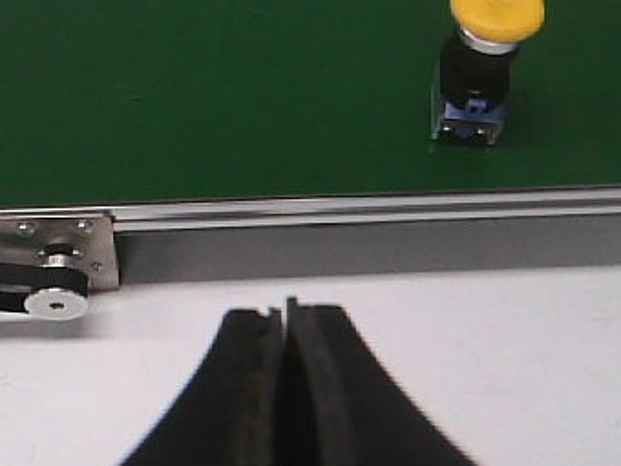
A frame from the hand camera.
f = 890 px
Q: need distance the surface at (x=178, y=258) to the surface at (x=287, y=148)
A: About 89 millimeters.
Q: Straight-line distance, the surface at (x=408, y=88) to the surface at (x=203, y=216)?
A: About 119 millimeters.
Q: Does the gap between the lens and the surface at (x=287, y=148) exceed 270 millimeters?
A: Yes.
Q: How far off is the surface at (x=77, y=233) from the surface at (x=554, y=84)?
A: About 237 millimeters.
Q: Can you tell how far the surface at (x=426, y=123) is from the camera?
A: About 420 millimeters.
